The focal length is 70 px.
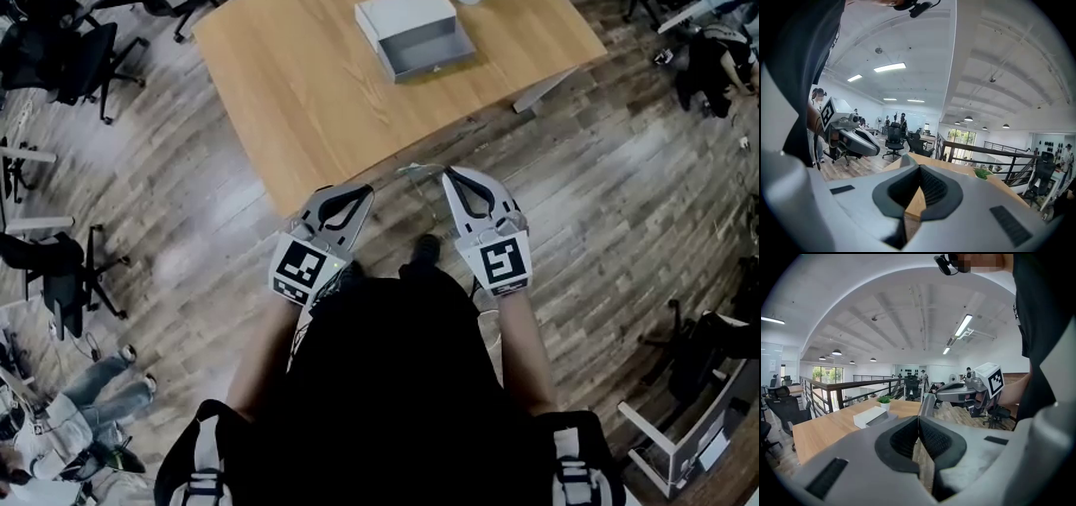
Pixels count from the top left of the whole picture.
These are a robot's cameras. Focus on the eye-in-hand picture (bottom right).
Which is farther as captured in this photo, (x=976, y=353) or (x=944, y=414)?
(x=976, y=353)

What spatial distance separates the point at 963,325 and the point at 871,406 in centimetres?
319.9

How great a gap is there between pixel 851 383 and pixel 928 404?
47.51 inches

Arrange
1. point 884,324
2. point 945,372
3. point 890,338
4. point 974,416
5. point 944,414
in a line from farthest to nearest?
point 945,372
point 890,338
point 884,324
point 944,414
point 974,416

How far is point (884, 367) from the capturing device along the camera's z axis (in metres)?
5.815

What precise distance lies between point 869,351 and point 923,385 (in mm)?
6004

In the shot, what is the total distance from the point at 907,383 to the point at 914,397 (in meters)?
0.572

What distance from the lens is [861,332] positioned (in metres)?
3.419

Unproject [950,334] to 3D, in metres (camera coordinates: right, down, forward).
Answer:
(1.741, -2.485, 3.506)

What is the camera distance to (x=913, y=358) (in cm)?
578.3

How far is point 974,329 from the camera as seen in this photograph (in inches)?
79.67

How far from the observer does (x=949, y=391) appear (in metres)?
0.189

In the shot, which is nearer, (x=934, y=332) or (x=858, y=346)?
(x=934, y=332)

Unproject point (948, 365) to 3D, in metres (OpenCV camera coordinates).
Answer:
(2.355, -1.103, 5.554)

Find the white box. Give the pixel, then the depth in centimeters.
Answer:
[871,416], 50.1 centimeters

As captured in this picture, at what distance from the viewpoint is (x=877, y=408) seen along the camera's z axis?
2.084 feet

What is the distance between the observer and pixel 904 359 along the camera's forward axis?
579.5 centimetres

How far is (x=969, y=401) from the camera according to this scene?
182 millimetres
